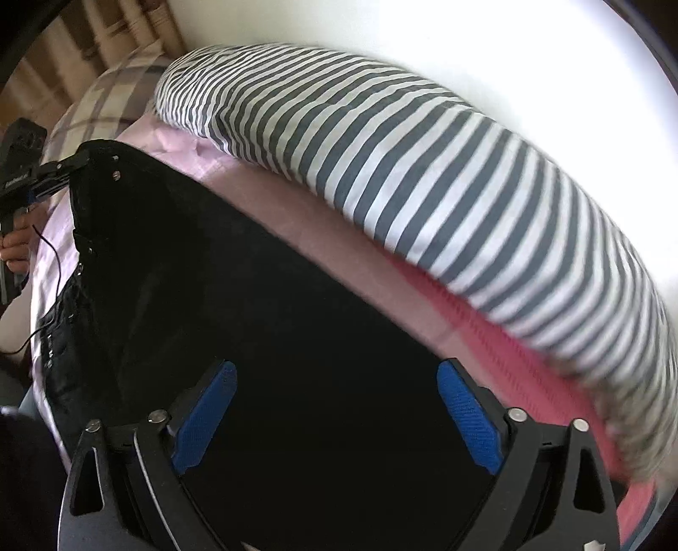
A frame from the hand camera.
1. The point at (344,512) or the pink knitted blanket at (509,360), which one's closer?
the point at (344,512)
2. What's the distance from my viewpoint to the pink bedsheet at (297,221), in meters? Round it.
0.23 meters
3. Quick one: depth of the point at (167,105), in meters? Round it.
0.28 meters
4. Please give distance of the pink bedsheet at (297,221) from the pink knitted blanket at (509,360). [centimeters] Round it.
21 centimeters
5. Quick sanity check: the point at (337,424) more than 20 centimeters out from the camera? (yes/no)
no
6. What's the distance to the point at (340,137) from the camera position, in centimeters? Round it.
16 centimeters
